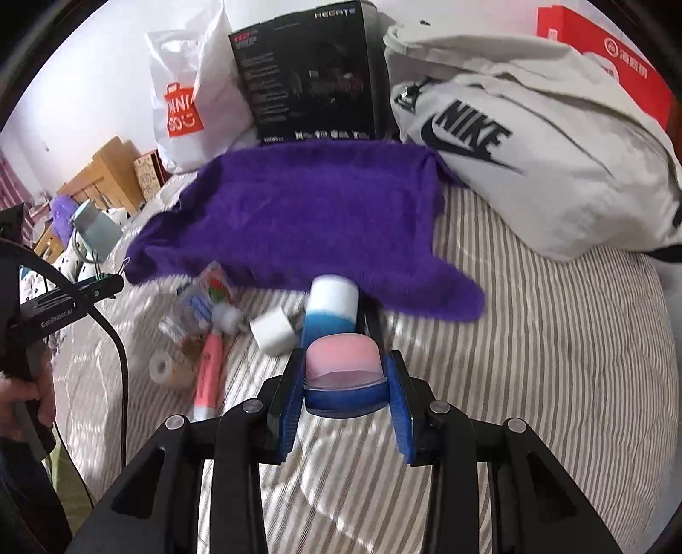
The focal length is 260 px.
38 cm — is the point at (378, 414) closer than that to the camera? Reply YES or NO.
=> YES
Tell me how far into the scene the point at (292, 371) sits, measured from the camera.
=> By my estimate, the point at (292, 371) is 9.5 cm from the camera.
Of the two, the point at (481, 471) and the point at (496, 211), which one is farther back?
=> Of the two, the point at (481, 471) and the point at (496, 211), the farther is the point at (496, 211).
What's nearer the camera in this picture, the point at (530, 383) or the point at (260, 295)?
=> Between the point at (530, 383) and the point at (260, 295), the one that comes first in depth is the point at (530, 383).
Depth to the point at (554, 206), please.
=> In this image, the depth of the point at (554, 206) is roughly 16.5 cm.
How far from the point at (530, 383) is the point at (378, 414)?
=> The distance separating the point at (378, 414) and the point at (530, 383) is roughly 12.0 cm.
